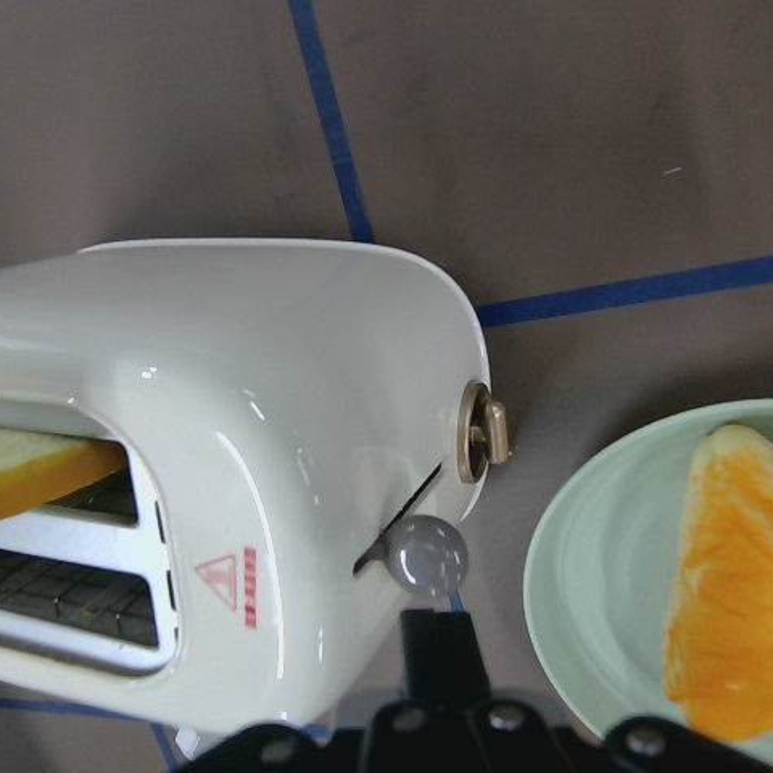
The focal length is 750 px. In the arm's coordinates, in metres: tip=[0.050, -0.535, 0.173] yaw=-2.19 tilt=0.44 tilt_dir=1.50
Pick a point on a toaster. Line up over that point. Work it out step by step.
Toaster: pixel (282, 385)
Going straight down, the gripper lands at: (565, 390)
Gap right in the picture ≈ -0.049 m
Gap up in the picture ≈ 0.046 m
Picture right, in the arm's axes = (cos(yaw), sin(yaw)) = (cos(-2.19), sin(-2.19)) = (-0.580, -0.814)
Picture up, in the arm's axes = (-sin(yaw), cos(yaw)) = (0.814, -0.580)
Move = gap right * picture right + gap up * picture up = -0.049 * (-0.580, -0.814) + 0.046 * (0.814, -0.580) = (0.066, 0.013) m
Target = tip + move = (0.050, -0.535) + (0.066, 0.013) = (0.116, -0.522) m
Length of the move = sqrt(0.066^2 + 0.013^2) = 0.067 m
Lined up already (within 0.02 m)? 0.067 >= 0.02, so no
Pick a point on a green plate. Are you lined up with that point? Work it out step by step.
Green plate: pixel (599, 567)
Going straight down, the gripper lands at: (565, 390)
Gap right in the picture ≈ 0.020 m
Gap up in the picture ≈ -0.083 m
Picture right, in the arm's axes = (cos(yaw), sin(yaw)) = (cos(-2.19), sin(-2.19)) = (-0.580, -0.814)
Picture up, in the arm's axes = (-sin(yaw), cos(yaw)) = (0.814, -0.580)
Move = gap right * picture right + gap up * picture up = 0.020 * (-0.580, -0.814) + (-0.083) * (0.814, -0.580) = (-0.079, 0.032) m
Target = tip + move = (0.050, -0.535) + (-0.079, 0.032) = (-0.029, -0.503) m
Length of the move = sqrt((-0.079)^2 + 0.032^2) = 0.085 m
Lined up (within 0.02 m)? 0.085 >= 0.02, so no
